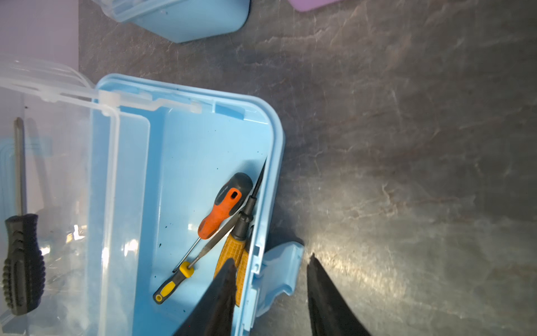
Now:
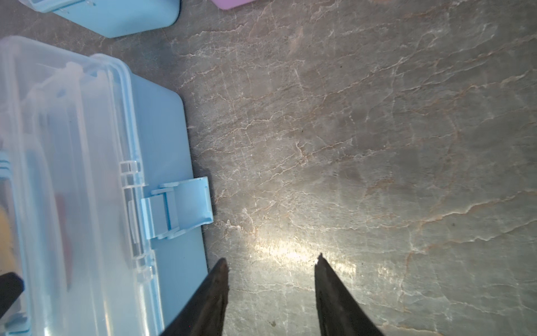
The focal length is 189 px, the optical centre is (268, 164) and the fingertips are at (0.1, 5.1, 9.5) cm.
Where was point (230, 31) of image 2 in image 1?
[307, 38]
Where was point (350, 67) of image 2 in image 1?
[488, 94]
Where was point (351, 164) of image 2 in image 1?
[468, 231]
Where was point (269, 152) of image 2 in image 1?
[343, 189]
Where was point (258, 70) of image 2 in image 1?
[338, 87]
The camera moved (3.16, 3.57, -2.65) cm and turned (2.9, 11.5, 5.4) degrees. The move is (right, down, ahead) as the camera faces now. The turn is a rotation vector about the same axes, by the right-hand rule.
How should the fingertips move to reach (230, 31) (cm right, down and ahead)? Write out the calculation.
Match in image 1: (307, 38)
Lens distortion: small
With the camera's turn undone = (307, 38) rotated by (-2.9, -11.5, -5.4) degrees = (257, 52)
Disparity in x = 257 - 230 = 27 px
Pixels from centre = 257 - 268 = -11 px
Depth = (focal length * move right - pixels from centre * move ahead) / disparity = (189 * 3.16 - (-11) * (-2.65)) / 27 = (597.24 - 29.15) / 27 = 568.09 / 27 = 21.0 cm
Right of the camera ≈ -4.2 cm
Down from the camera ≈ -13.7 cm
From the fingertips = (right, down, depth) - fingertips = (-4.2, -13.7, 21.0) - (0.1, 5.1, 9.5) = (-4.3, -18.8, 11.5) cm
Between the fingers? no
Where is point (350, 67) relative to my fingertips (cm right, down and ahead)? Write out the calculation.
Match in image 1: (488, 94)
Lens distortion: small
With the camera's turn undone = (488, 94) rotated by (-2.9, -11.5, -5.4) degrees = (407, 101)
Disparity in x = 407 - 350 = 57 px
Pixels from centre = 407 - 268 = 139 px
Depth = (focal length * move right - pixels from centre * move ahead) / disparity = (189 * 3.16 - 139 * (-2.65)) / 57 = (597.24 - (-368.35)) / 57 = 965.59 / 57 = 16.9 cm
Right of the camera ≈ 7.4 cm
Down from the camera ≈ -8.1 cm
From the fingertips = (right, down, depth) - fingertips = (7.4, -8.1, 16.9) - (0.1, 5.1, 9.5) = (7.3, -13.2, 7.4) cm
Between the fingers? no
